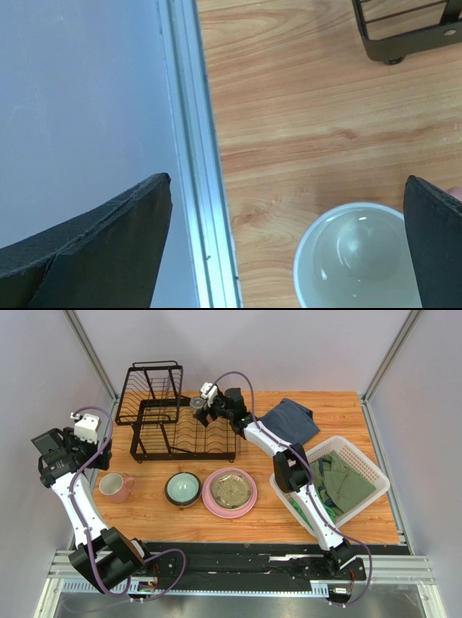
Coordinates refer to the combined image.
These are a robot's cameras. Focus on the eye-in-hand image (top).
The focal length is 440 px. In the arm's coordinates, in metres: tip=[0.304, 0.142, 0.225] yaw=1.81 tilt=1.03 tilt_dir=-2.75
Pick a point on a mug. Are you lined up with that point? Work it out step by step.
Mug: pixel (358, 275)
Going straight down, the gripper lands at: (354, 193)
Offset right in the picture ~ 0.003 m
Offset up in the picture ~ -0.064 m
Picture right, in the arm's axes = (cos(yaw), sin(yaw)) = (cos(1.81), sin(1.81)) = (-0.237, 0.972)
Picture up, in the arm's axes = (-sin(yaw), cos(yaw)) = (-0.972, -0.237)
Move = offset right * picture right + offset up * picture up = 0.003 * (-0.237, 0.972) + (-0.064) * (-0.972, -0.237) = (0.061, 0.018) m
New position = tip + move = (0.304, 0.142) + (0.061, 0.018) = (0.365, 0.160) m
Distance to move = sqrt(0.061**2 + 0.018**2) = 0.064 m
Lined up (within 0.02 m)? 0.064 >= 0.02, so no
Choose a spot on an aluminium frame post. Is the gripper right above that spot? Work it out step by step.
Aluminium frame post: pixel (190, 131)
Going straight down, the gripper lands at: (354, 193)
Offset right in the picture ~ -0.162 m
Offset up in the picture ~ 0.059 m
Picture right, in the arm's axes = (cos(yaw), sin(yaw)) = (cos(1.81), sin(1.81)) = (-0.237, 0.972)
Picture up, in the arm's axes = (-sin(yaw), cos(yaw)) = (-0.972, -0.237)
Move = offset right * picture right + offset up * picture up = -0.162 * (-0.237, 0.972) + 0.059 * (-0.972, -0.237) = (-0.019, -0.171) m
New position = tip + move = (0.304, 0.142) + (-0.019, -0.171) = (0.285, -0.029) m
Distance to move = sqrt((-0.019)**2 + (-0.171)**2) = 0.172 m
Lined up (within 0.02 m)? 0.172 >= 0.02, so no
